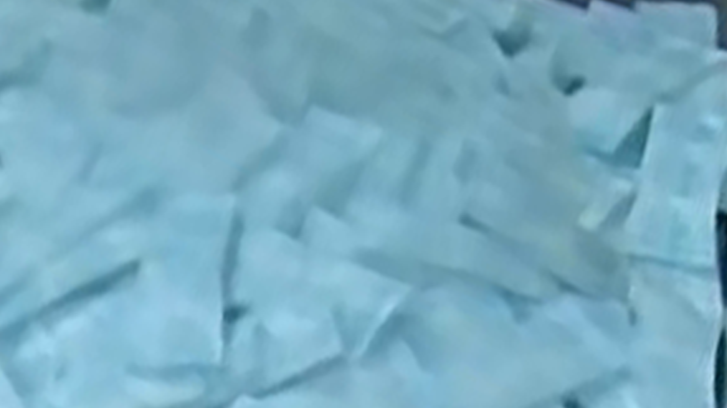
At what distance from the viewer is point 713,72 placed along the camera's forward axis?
62.2cm

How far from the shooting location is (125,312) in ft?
1.65

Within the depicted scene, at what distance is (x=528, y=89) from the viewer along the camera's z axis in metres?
0.59

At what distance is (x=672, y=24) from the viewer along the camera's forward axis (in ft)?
2.12

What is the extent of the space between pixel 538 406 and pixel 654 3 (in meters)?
0.22

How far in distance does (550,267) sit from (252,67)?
4.70 inches

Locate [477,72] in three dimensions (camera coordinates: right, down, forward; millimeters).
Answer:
(39, -46, 599)

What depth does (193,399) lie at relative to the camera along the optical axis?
486 millimetres

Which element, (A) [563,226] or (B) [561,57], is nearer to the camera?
(A) [563,226]

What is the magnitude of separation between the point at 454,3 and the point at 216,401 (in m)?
0.21

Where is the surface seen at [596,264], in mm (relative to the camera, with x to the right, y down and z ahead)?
(71, 18, 536)

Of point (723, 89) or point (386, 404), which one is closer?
point (386, 404)

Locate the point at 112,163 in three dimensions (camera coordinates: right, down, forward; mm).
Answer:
(-80, -13, 547)

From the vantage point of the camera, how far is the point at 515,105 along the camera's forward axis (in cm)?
57.3

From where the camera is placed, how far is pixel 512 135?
0.56m

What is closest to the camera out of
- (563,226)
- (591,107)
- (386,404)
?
(386,404)

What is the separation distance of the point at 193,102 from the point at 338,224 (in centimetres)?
6.7

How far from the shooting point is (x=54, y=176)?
1.804 ft

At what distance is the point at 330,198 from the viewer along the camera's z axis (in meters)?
0.54

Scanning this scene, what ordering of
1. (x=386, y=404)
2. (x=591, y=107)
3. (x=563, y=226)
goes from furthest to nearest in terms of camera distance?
(x=591, y=107), (x=563, y=226), (x=386, y=404)

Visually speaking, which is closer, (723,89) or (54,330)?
(54,330)

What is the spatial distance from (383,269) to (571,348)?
58 mm

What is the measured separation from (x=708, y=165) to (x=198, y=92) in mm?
169
